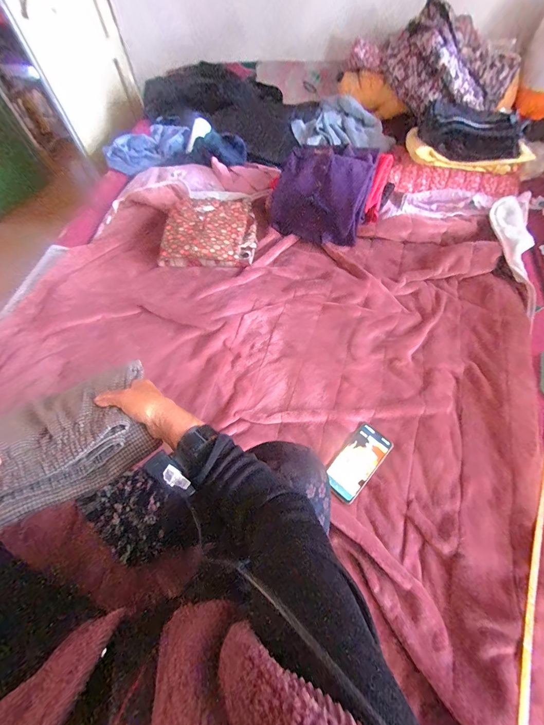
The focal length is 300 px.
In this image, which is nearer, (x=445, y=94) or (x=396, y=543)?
(x=396, y=543)

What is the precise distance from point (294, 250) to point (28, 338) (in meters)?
0.780

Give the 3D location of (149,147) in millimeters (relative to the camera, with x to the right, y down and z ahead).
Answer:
(-501, -879, 1215)

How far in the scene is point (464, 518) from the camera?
564 millimetres

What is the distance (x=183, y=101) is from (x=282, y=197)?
3.490ft

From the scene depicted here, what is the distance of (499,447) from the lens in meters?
0.620

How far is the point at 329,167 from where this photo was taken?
852 millimetres

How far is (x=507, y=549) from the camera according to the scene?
20.97 inches

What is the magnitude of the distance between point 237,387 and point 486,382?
585mm

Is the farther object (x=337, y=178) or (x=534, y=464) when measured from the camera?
(x=337, y=178)

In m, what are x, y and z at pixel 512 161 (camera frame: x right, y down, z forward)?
(0.758, -0.635, 0.937)

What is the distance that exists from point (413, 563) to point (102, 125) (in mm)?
2182

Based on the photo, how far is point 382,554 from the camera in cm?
53.6

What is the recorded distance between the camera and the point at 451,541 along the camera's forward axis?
54.4 centimetres

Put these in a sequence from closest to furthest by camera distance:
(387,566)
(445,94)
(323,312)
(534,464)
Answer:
(387,566)
(534,464)
(323,312)
(445,94)

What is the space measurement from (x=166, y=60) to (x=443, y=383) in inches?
83.65

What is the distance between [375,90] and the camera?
1187 mm

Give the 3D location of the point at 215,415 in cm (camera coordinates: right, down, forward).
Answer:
(-13.2, 12.3, 68.8)

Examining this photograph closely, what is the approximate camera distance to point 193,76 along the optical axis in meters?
1.432

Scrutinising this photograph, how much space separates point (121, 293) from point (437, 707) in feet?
3.469

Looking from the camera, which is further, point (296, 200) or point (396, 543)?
point (296, 200)

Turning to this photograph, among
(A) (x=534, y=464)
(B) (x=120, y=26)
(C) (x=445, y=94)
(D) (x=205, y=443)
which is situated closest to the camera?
(D) (x=205, y=443)

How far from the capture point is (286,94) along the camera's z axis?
1.406 meters
